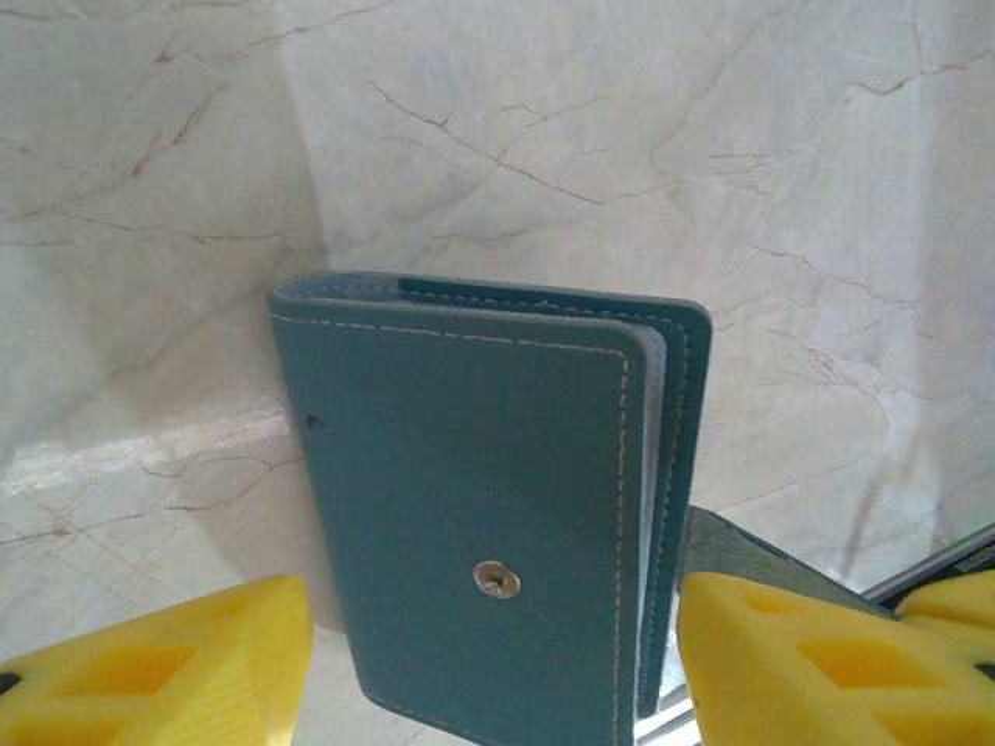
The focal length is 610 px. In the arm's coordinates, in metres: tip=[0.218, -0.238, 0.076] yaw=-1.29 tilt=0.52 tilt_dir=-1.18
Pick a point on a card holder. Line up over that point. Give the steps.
Card holder: at (499, 434)
Where the gripper would land: (432, 528)
Error right in the picture ~ 0.007 m
Error up in the picture ~ 0.022 m
Picture right, in the arm's axes = (cos(yaw), sin(yaw)) = (cos(-1.29), sin(-1.29)) = (0.277, -0.961)
Picture up, in the arm's axes = (-sin(yaw), cos(yaw)) = (0.961, 0.277)
Move = error right * picture right + error up * picture up = 0.007 * (0.277, -0.961) + 0.022 * (0.961, 0.277) = (0.023, -0.001) m
New position = tip + move = (0.218, -0.238) + (0.023, -0.001) = (0.241, -0.239) m
Length of the move = sqrt(0.023**2 + (-0.001)**2) = 0.023 m
Already lined up (within 0.02 m)? 0.023 >= 0.02, so no
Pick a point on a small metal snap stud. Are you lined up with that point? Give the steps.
Small metal snap stud: at (492, 575)
Where the gripper would land: (432, 528)
Error right in the picture ~ 0.009 m
Error up in the picture ~ -0.010 m
Picture right, in the arm's axes = (cos(yaw), sin(yaw)) = (cos(-1.29), sin(-1.29)) = (0.277, -0.961)
Picture up, in the arm's axes = (-sin(yaw), cos(yaw)) = (0.961, 0.277)
Move = error right * picture right + error up * picture up = 0.009 * (0.277, -0.961) + (-0.010) * (0.961, 0.277) = (-0.007, -0.011) m
New position = tip + move = (0.218, -0.238) + (-0.007, -0.011) = (0.211, -0.249) m
Length of the move = sqrt((-0.007)**2 + (-0.011)**2) = 0.013 m
Lined up (within 0.02 m)? 0.013 < 0.02, so yes
